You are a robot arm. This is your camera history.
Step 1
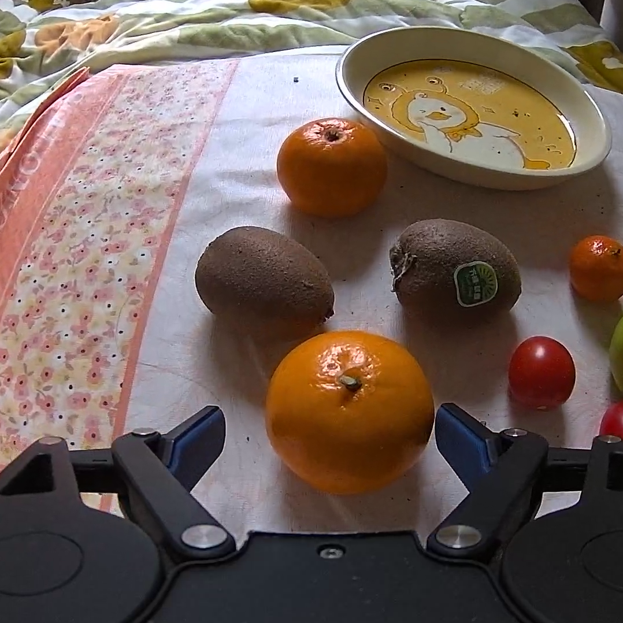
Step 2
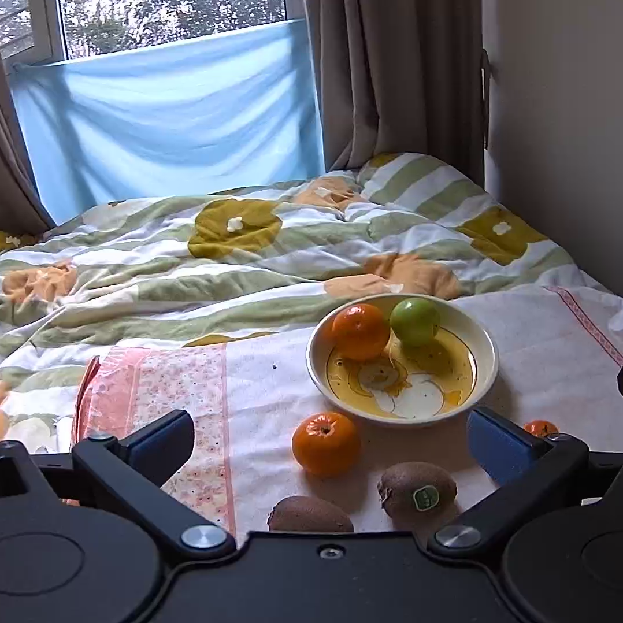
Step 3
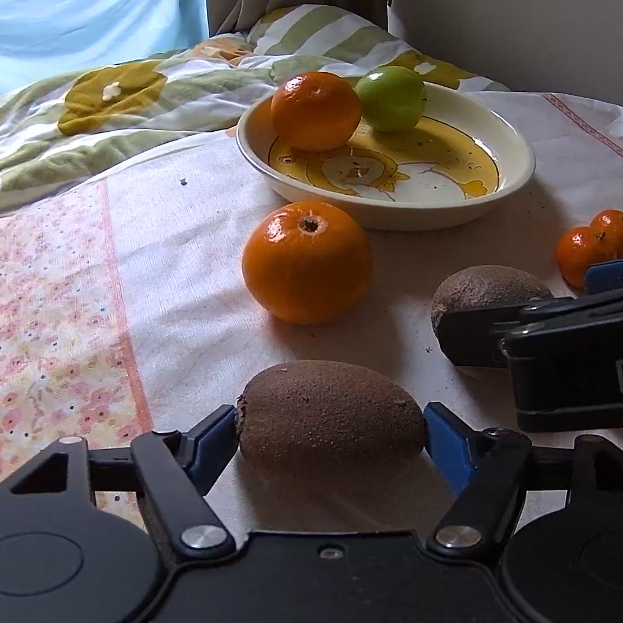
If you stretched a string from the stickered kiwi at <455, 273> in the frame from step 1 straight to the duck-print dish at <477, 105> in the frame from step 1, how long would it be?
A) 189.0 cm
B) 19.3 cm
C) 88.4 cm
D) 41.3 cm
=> B
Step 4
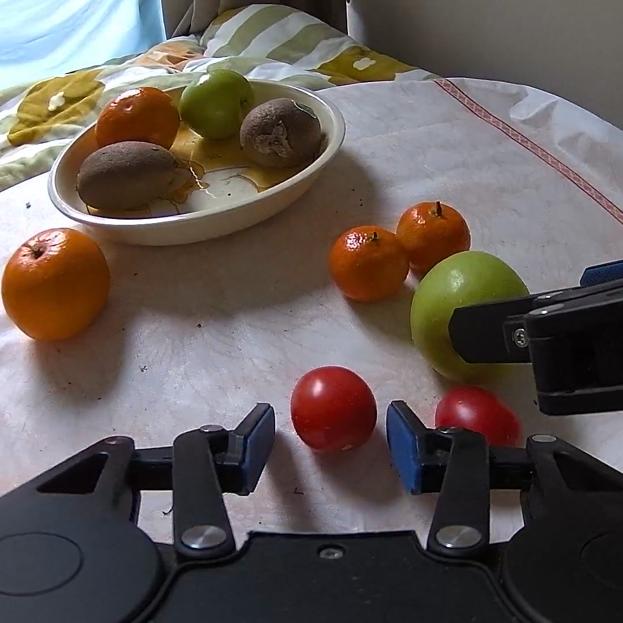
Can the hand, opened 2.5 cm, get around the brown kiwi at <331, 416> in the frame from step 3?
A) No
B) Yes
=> A
